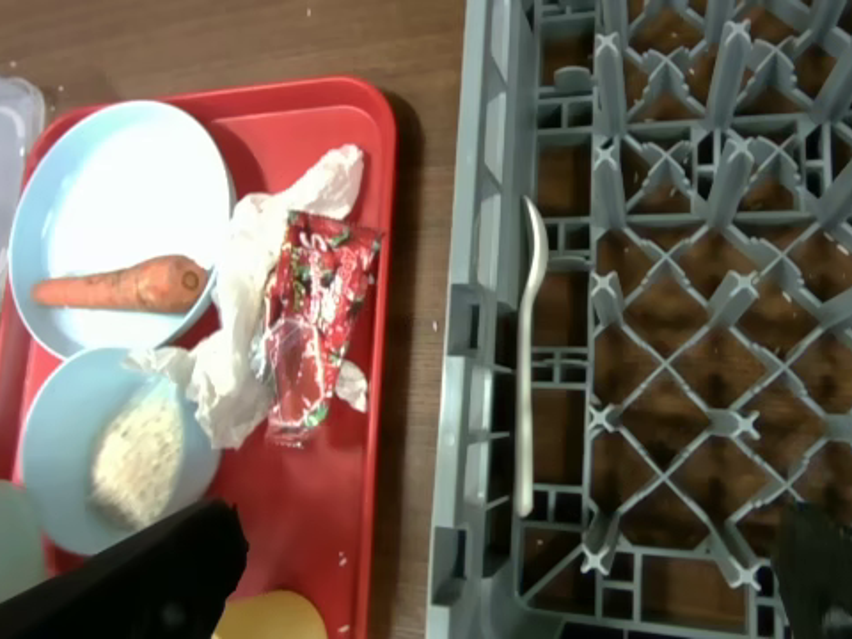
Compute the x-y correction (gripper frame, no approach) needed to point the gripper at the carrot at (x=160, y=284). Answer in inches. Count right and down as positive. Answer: -8.2, 2.1
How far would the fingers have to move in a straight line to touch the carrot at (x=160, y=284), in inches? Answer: 13.0
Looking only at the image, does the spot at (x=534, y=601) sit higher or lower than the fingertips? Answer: lower
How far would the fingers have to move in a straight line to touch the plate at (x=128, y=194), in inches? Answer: 16.9
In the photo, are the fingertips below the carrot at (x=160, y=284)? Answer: yes
